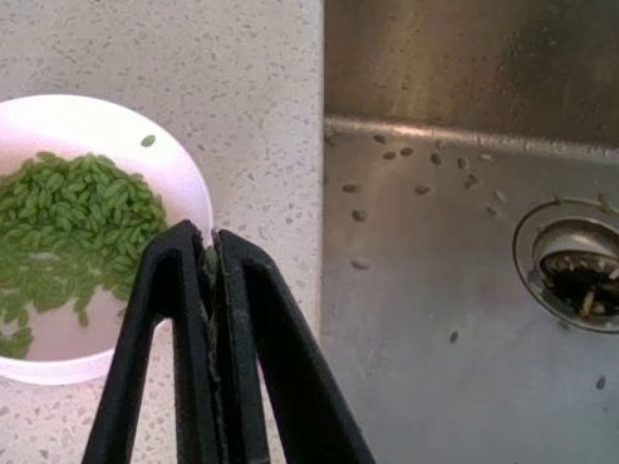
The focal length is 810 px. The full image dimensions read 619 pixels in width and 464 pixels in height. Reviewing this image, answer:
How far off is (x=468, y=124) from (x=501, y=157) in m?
0.044

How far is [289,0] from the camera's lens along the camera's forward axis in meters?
0.448

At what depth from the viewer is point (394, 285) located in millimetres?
621

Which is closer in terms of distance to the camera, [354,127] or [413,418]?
[413,418]

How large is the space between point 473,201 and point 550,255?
69 millimetres

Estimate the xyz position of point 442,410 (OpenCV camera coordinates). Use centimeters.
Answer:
(8.8, 12.3, 57.7)

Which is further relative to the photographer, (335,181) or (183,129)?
(335,181)

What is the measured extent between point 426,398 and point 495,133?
230 millimetres

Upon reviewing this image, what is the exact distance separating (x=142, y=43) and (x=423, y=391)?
0.314m

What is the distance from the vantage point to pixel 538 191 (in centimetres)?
69.4

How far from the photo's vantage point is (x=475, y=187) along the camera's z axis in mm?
683

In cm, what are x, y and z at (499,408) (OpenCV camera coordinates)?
(12.7, 12.2, 58.8)

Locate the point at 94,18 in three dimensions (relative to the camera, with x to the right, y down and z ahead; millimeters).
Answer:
(-111, -111, 411)

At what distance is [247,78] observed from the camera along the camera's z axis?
412mm

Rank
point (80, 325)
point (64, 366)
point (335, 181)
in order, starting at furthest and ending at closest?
1. point (335, 181)
2. point (80, 325)
3. point (64, 366)

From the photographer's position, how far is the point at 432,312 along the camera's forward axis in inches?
24.28

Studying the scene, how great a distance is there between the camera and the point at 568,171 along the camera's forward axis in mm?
710

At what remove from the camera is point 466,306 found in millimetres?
626

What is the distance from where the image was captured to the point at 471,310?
24.63 inches

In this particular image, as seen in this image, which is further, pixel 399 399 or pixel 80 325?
pixel 399 399

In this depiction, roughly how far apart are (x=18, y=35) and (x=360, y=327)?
32.0 centimetres

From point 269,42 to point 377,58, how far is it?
0.204 meters

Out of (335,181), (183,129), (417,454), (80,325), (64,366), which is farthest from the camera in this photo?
(335,181)
